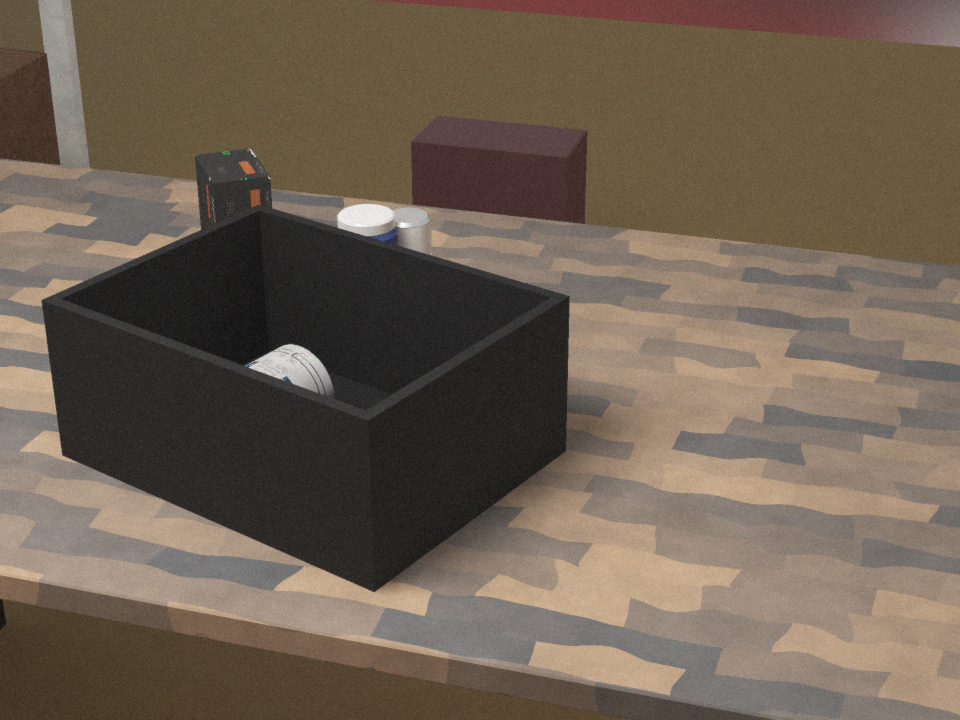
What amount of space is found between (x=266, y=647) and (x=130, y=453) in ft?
0.90

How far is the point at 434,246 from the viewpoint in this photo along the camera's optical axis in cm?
212.4

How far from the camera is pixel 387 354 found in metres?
1.75

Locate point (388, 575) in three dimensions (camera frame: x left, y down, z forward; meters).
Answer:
(0.080, 0.188, 1.458)

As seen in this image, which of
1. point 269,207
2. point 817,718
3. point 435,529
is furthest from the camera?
point 269,207

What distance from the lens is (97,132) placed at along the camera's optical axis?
509.1cm

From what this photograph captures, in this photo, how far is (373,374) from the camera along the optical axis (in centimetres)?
176.9

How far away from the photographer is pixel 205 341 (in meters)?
1.77

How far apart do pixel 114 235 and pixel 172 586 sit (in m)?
0.81

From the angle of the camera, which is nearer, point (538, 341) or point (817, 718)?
point (817, 718)

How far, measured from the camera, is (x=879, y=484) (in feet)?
5.26

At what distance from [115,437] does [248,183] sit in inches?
14.85

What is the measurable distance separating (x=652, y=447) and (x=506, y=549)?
9.27 inches

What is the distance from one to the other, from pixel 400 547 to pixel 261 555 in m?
0.13

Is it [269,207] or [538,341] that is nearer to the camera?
[538,341]

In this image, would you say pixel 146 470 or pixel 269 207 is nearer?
pixel 146 470

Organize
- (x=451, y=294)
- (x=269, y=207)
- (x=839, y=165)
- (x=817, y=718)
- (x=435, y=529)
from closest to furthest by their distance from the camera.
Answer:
(x=817, y=718), (x=435, y=529), (x=451, y=294), (x=269, y=207), (x=839, y=165)

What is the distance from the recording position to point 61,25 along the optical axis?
3640mm

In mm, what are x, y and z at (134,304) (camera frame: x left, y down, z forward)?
(344, -55, 1665)

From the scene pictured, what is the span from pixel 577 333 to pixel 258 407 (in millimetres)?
549

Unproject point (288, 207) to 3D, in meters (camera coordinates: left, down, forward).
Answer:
(0.257, -0.205, 2.244)

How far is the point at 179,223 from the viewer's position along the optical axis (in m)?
2.19

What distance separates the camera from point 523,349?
1.54 meters
